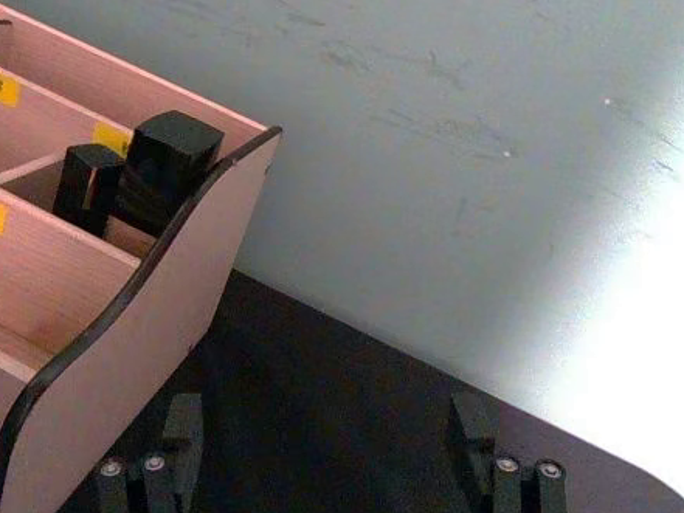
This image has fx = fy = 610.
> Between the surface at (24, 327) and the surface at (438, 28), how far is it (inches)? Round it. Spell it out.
eleven inches
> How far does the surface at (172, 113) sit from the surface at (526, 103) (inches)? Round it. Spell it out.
nine inches
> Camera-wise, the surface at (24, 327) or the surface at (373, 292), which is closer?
the surface at (24, 327)
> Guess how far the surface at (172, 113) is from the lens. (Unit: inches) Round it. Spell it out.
ten inches
